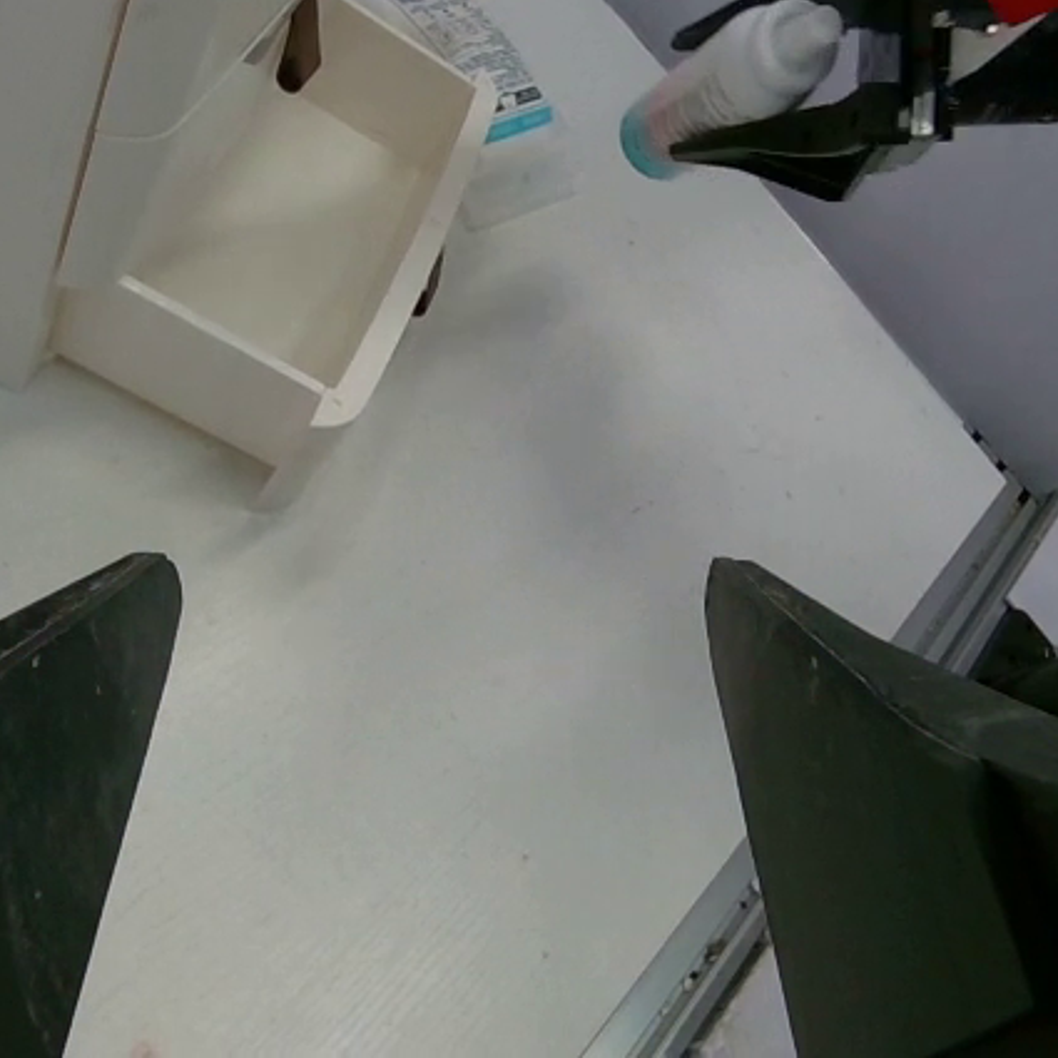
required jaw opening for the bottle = 3.8 centimetres
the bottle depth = 38.7 centimetres
